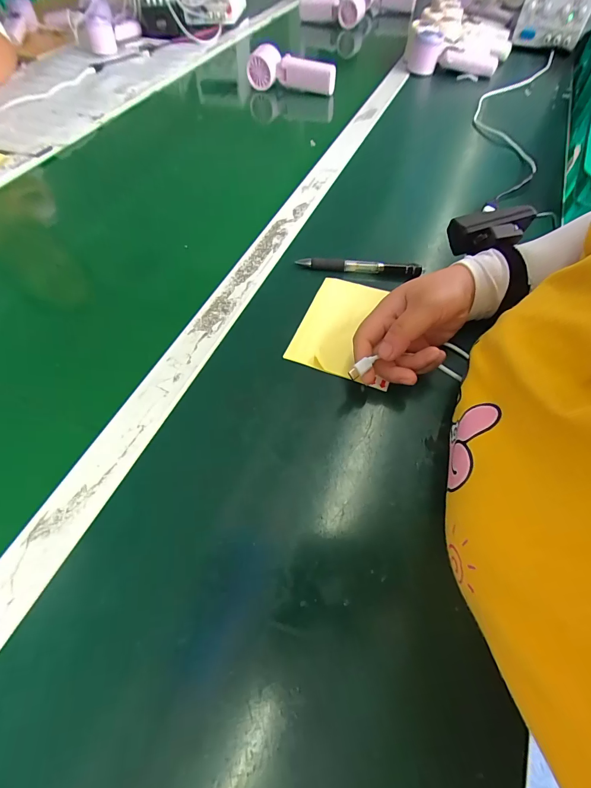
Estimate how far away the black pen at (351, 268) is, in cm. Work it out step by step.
Opposite edges: (295, 264), (422, 272)
True span parallel to the image plane ≈ 14.0 cm
Apparent span = sqrt((422 - 295)^2 + (272 - 264)^2) = 127 px
Focal length ≈ 350 px
Distance from the camera = focal length * true span / apparent span = 350 * 14.0 / 127 = 38.6 cm
